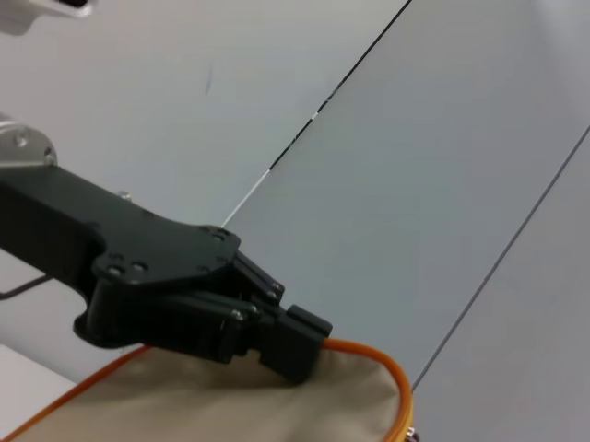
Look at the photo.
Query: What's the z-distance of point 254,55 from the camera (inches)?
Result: roughly 31.2 in
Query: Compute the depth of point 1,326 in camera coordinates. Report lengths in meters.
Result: roughly 0.717 m
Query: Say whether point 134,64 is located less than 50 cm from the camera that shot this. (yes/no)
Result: no
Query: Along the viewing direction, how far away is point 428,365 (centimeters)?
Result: roughly 58.0 cm
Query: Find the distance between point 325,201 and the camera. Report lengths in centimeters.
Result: roughly 75.4 cm
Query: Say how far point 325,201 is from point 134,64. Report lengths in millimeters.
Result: roughly 300 mm
